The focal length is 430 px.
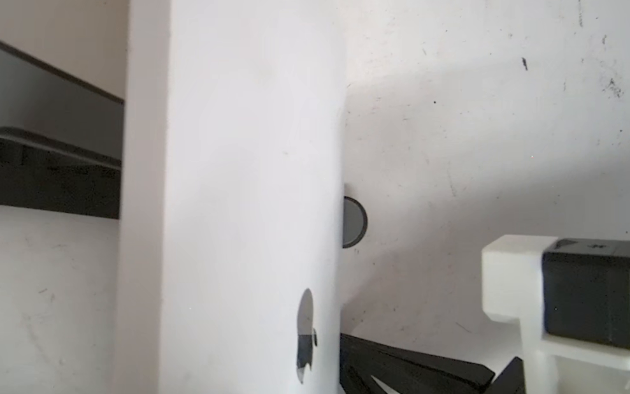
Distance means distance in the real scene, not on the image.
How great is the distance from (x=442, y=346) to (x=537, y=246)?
15.9cm

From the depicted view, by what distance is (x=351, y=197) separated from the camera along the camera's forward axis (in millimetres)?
288

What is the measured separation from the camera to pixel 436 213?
1.087 feet

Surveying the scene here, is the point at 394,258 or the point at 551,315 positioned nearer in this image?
the point at 551,315

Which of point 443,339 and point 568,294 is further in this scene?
point 443,339

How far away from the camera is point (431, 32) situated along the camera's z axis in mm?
334

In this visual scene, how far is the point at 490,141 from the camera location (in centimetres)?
36.4

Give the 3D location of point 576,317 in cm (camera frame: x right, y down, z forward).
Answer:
(8.7, 4.0, 18.2)

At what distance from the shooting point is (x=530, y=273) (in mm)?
186

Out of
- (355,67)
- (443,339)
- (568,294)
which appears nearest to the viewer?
(568,294)

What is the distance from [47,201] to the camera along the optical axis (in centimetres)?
17.9

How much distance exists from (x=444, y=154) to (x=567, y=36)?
0.161m

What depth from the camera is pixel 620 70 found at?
1.491 feet

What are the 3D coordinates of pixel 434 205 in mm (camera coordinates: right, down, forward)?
(76, 6, 331)

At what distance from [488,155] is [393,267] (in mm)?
114

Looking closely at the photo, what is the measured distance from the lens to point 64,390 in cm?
18.5

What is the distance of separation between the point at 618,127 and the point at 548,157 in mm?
92

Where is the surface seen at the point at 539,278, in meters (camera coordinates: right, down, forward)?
(0.077, 0.028, 0.185)

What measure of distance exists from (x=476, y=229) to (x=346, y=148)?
0.123 metres

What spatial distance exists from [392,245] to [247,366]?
219 millimetres

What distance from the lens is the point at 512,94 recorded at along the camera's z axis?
37.8 cm

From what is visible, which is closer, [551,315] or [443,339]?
[551,315]

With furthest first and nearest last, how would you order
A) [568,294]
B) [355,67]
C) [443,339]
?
[443,339] > [355,67] > [568,294]
